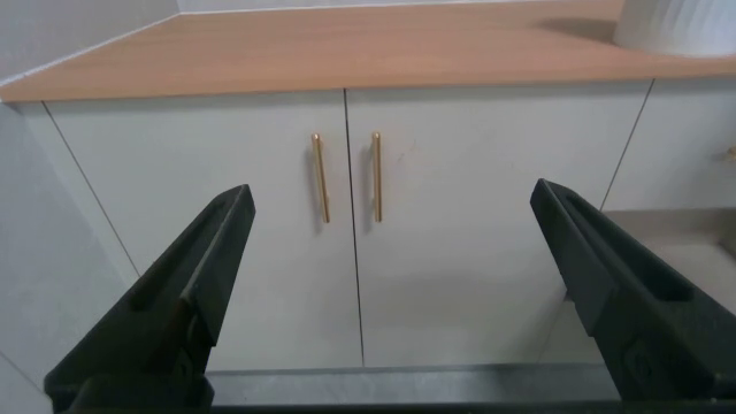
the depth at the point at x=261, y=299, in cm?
73.7 cm.
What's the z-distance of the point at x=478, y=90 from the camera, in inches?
19.5 in.
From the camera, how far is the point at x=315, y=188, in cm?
58.2 cm.
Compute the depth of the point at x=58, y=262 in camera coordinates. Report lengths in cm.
54.9 cm.
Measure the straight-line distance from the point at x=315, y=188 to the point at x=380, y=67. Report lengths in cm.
20.1 cm.
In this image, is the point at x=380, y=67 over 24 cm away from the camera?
Yes.
